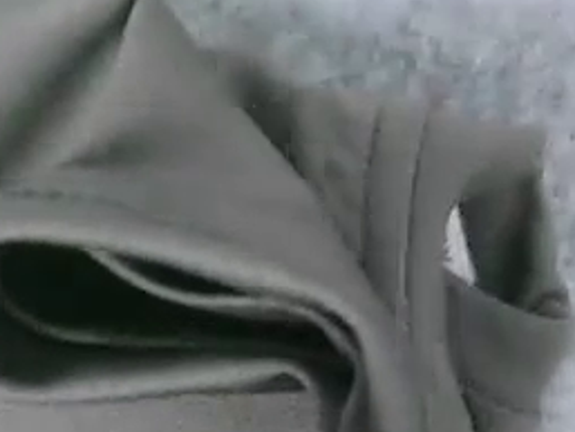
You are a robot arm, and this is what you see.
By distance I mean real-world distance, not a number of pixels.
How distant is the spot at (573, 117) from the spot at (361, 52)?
39 mm

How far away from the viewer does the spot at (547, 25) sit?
173 mm

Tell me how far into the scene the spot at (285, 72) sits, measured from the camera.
174 mm

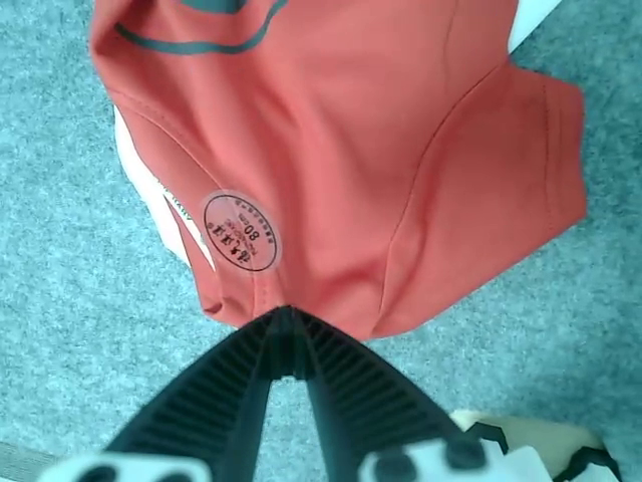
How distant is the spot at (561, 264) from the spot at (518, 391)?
67 mm

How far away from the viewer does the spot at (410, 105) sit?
181 mm

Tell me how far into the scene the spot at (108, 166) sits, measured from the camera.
234 mm

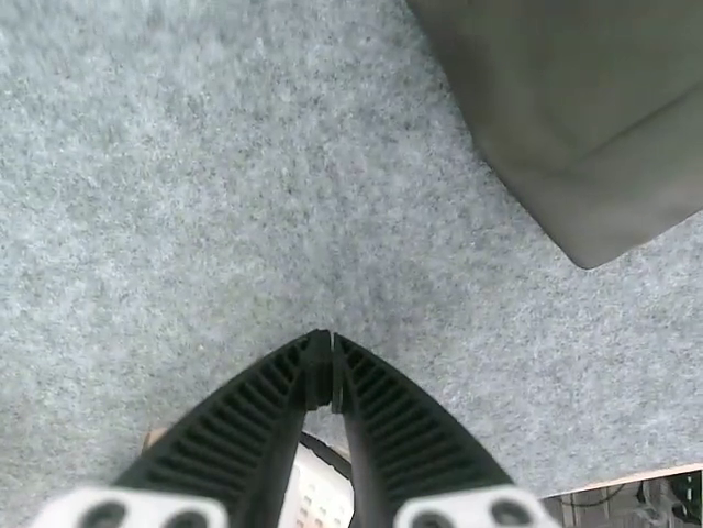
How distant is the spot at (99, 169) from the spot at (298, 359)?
144 mm

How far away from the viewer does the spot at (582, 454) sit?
265 mm

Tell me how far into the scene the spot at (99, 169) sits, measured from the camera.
210 mm

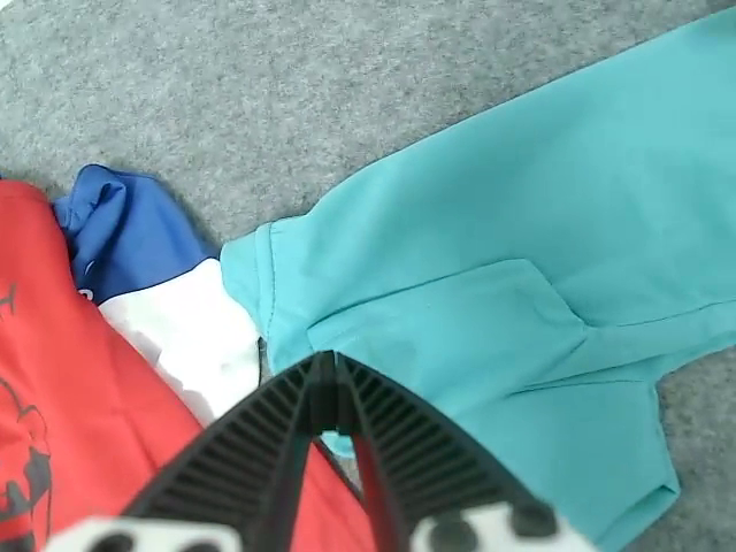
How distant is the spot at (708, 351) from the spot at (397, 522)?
221 mm

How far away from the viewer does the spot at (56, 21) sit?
338 mm

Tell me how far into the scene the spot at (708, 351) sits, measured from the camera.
239 mm

